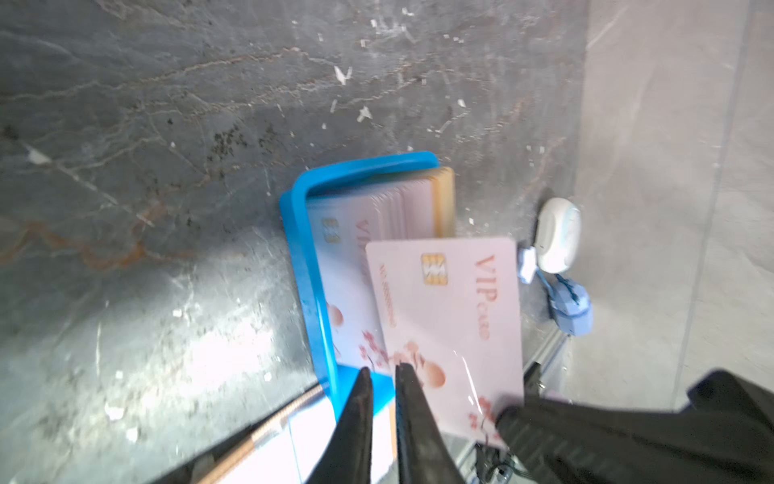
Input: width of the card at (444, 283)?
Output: 5.2 centimetres.
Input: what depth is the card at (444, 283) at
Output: 9.5 centimetres.
